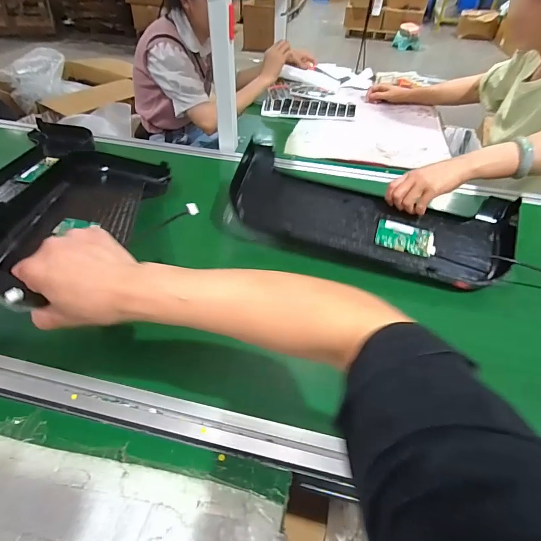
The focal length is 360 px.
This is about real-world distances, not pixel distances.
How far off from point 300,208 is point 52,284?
0.456 meters

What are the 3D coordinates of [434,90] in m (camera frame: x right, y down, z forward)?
(0.526, -0.575, 1.137)

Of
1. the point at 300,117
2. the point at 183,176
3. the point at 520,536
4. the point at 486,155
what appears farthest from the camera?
the point at 300,117

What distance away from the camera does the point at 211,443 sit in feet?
1.324

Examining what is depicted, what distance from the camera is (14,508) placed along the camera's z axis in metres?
0.342

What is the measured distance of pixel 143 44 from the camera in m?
1.127

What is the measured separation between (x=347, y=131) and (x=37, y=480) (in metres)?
0.978

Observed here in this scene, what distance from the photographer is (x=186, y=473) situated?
0.377 m

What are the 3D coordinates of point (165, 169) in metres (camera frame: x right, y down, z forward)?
(-0.229, -0.221, 0.775)

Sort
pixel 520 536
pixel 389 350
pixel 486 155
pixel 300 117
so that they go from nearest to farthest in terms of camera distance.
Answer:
pixel 520 536
pixel 389 350
pixel 486 155
pixel 300 117

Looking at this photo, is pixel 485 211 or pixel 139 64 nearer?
pixel 485 211

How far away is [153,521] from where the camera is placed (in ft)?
1.120

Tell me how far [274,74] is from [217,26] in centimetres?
44.9

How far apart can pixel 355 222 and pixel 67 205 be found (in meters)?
0.517

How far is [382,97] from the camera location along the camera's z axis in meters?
1.146

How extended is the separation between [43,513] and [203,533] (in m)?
0.154

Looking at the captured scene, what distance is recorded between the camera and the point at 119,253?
1.036 feet

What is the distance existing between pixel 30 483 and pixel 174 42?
3.859ft

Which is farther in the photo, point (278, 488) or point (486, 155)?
point (486, 155)

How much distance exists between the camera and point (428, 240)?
2.033ft

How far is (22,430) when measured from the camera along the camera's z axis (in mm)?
401

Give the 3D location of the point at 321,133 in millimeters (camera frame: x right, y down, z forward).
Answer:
(142, -380, 983)

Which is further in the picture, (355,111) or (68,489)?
(355,111)
